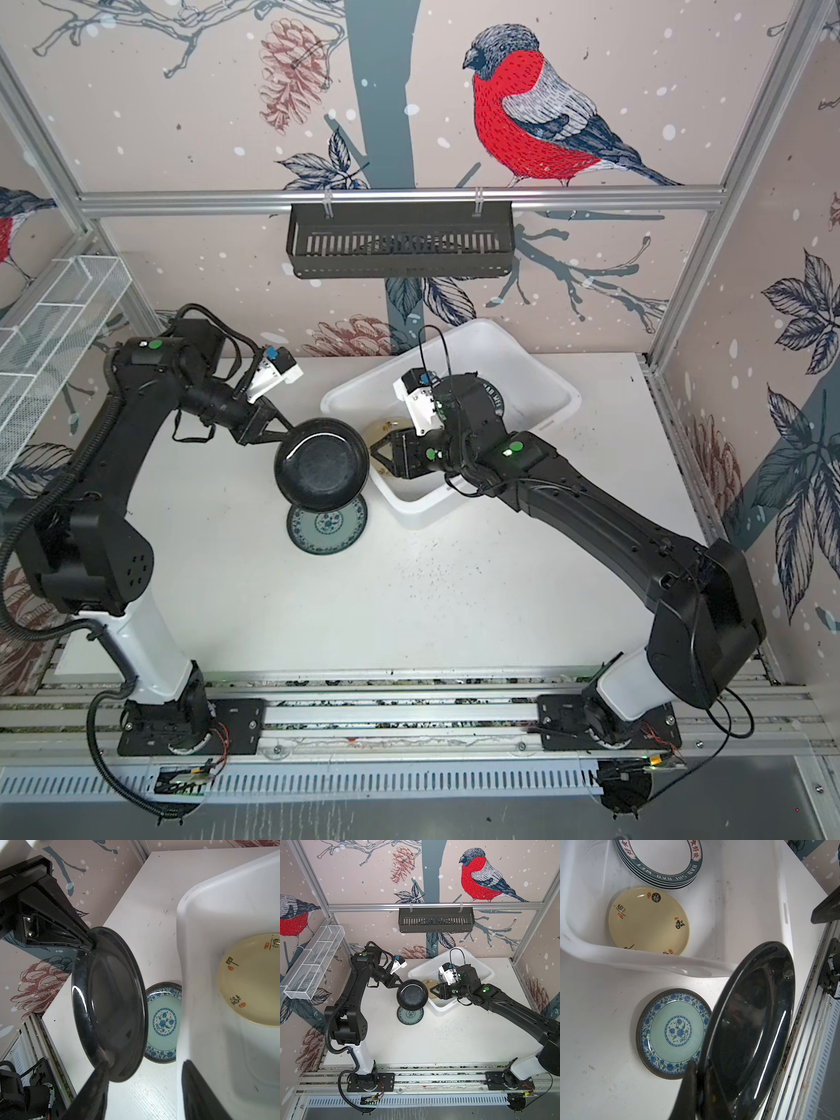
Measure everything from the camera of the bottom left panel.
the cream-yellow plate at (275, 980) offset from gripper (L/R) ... right: 21.9 cm
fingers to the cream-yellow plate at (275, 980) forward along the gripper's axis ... 18.0 cm
